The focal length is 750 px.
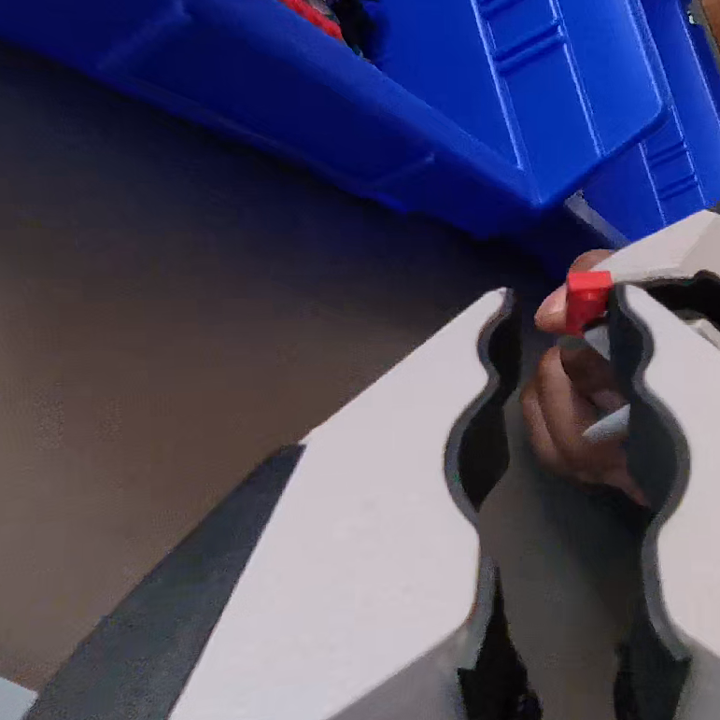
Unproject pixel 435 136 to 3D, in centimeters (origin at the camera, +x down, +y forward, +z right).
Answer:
(-5.9, 20.2, 2.2)

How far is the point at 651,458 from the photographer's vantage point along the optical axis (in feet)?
0.319

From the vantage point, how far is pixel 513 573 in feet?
0.847

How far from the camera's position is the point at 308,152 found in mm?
194

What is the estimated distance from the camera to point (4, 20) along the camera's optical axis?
0.154 m

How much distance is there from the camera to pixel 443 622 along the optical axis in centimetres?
7.2

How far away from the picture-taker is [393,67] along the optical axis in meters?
0.285

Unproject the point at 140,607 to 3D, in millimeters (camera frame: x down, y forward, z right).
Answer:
(24, 83, -20)

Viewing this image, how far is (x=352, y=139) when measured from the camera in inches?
7.54

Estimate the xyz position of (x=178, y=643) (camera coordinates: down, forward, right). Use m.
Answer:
(0.027, 0.077, -0.015)

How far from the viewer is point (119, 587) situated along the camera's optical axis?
15.4 centimetres

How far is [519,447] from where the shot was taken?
296 mm
